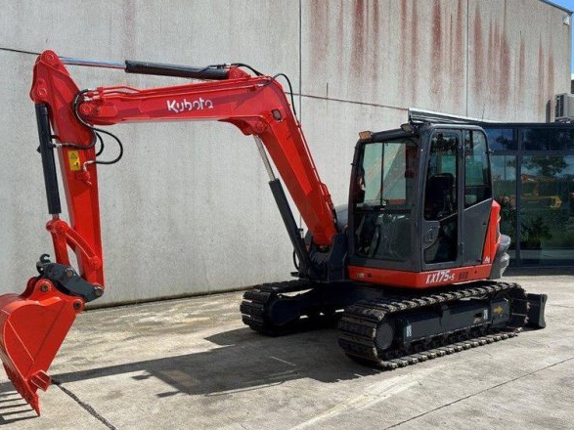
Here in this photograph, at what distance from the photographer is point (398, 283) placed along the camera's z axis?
20.7 ft

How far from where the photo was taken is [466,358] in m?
6.34

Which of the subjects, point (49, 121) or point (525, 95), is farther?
point (525, 95)

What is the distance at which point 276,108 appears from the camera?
6.12 metres

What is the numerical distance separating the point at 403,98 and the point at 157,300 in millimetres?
7158

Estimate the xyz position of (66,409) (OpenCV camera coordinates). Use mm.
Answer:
(-1801, 1597, 4675)

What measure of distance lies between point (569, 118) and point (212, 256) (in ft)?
41.4

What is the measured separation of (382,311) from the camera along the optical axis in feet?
18.6

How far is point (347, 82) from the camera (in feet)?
39.8

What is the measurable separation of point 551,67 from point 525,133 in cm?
499

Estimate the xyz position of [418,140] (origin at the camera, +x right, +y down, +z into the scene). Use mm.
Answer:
(1360, -777, 6239)

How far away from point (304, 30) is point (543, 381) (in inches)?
316

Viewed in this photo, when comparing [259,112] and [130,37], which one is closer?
[259,112]

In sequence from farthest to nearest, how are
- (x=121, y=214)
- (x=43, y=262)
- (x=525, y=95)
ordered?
(x=525, y=95)
(x=121, y=214)
(x=43, y=262)

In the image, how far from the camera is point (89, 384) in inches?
210

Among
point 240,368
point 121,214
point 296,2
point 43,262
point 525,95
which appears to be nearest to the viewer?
point 43,262

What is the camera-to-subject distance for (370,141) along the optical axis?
6.72m

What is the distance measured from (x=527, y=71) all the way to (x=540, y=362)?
40.9ft

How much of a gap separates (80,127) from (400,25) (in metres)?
9.77

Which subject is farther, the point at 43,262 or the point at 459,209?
the point at 459,209

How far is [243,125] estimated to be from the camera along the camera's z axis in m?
6.07

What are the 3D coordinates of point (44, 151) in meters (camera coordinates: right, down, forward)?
(-1.97, -0.51, 4.69)

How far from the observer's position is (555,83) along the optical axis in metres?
17.9
